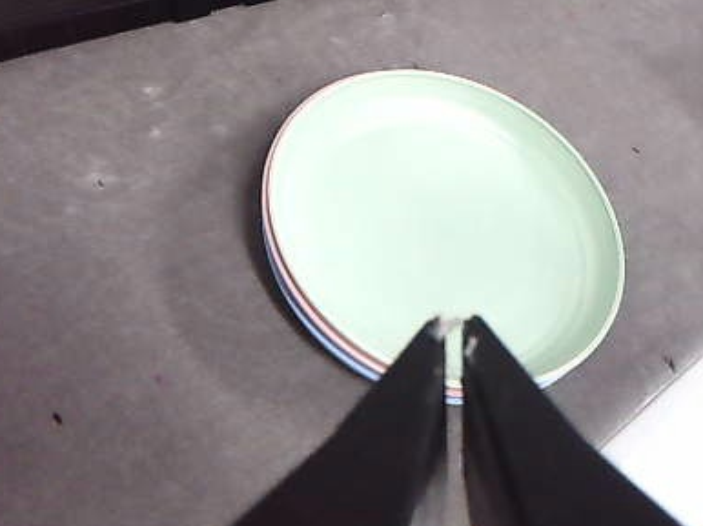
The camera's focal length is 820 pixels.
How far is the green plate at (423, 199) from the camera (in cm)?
47.2
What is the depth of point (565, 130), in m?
0.58
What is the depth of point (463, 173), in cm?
50.7
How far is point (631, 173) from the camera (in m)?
0.57
